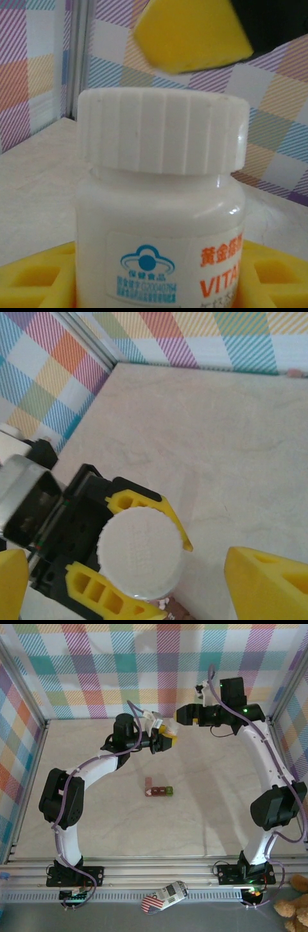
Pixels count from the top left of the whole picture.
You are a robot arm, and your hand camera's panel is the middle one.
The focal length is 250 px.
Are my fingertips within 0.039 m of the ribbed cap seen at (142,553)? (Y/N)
Y
